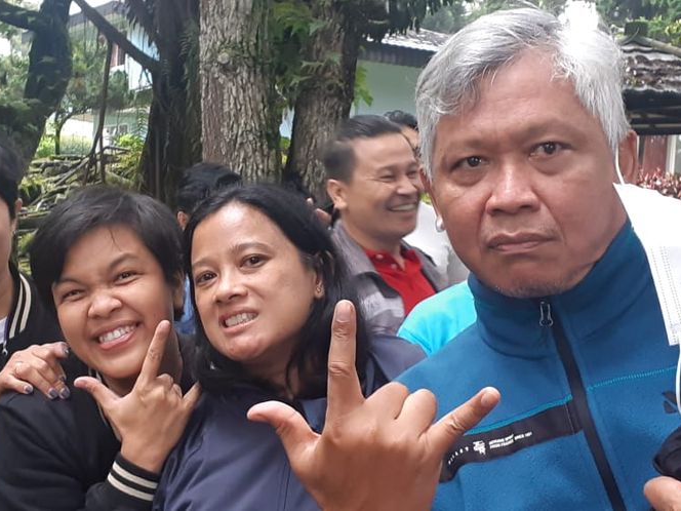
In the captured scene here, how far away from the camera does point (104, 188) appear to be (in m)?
2.37

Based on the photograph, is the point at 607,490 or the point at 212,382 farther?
the point at 212,382

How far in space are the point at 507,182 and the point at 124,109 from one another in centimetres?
1075

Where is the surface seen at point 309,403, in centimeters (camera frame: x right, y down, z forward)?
(-7, 32, 204)

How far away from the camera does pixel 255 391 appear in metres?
2.04

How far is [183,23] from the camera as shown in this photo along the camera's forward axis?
8.41 metres

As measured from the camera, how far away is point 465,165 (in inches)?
63.6

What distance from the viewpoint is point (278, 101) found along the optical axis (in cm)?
569

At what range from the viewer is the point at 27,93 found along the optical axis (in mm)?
10621

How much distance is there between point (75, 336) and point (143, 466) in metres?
0.42

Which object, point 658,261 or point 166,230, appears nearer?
point 658,261

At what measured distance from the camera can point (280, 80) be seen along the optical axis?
5668 millimetres

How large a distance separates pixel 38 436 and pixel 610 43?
1454 millimetres

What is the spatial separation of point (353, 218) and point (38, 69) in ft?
26.4

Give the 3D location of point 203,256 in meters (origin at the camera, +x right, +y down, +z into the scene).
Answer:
(-0.31, 0.00, 2.09)

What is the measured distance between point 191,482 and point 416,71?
46.9 feet

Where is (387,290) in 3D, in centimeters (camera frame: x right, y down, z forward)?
(17, 13, 345)

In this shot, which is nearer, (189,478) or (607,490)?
(607,490)

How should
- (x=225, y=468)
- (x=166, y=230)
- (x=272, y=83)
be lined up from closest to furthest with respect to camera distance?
(x=225, y=468) < (x=166, y=230) < (x=272, y=83)

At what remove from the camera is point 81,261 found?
2199 millimetres

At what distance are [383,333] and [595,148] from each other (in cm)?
87

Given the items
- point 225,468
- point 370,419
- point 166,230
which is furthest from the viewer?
point 166,230

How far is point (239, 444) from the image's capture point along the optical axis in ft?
6.35
